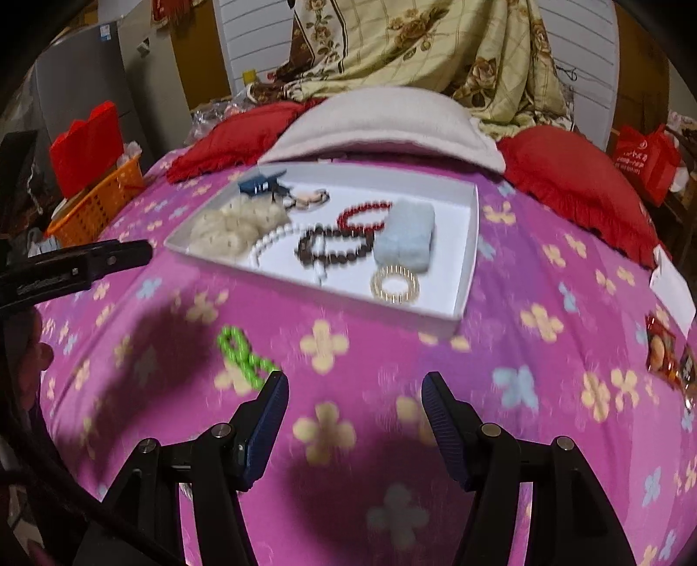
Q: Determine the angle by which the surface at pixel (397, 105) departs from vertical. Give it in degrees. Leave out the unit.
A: 72
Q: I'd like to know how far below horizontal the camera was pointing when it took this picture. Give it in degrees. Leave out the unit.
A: 47
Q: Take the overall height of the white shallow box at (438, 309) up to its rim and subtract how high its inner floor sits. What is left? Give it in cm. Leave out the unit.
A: 2.9
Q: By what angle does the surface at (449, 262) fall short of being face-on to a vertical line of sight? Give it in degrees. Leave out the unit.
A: 0
